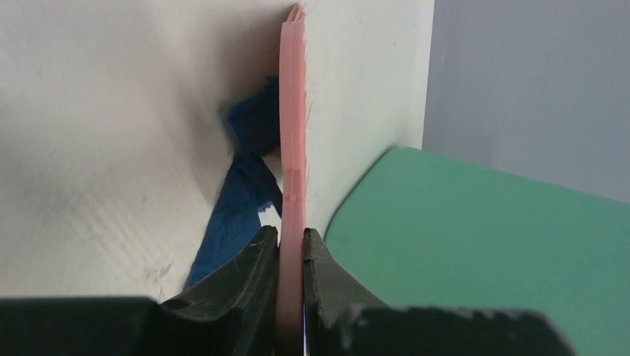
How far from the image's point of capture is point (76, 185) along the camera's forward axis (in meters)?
0.15

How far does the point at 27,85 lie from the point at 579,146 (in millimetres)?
509

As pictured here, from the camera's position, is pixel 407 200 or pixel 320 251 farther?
pixel 407 200

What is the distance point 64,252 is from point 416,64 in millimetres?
379

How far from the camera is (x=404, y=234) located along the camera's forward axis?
337mm

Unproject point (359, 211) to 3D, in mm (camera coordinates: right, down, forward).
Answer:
(43, 33, 365)

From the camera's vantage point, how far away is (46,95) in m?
0.13

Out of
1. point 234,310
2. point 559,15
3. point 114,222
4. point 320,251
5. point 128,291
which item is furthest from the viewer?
point 559,15

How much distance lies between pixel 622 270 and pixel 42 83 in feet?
1.23

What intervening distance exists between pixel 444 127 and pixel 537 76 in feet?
0.46

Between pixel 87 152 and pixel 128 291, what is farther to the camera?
pixel 128 291

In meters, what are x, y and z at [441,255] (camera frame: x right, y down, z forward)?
(0.107, 0.066, 0.316)

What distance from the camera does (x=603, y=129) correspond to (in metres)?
0.41

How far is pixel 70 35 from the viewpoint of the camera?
0.14 m

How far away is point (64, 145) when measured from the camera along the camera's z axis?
145 millimetres

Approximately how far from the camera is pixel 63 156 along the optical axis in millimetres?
146

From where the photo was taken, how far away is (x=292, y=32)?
0.16 metres

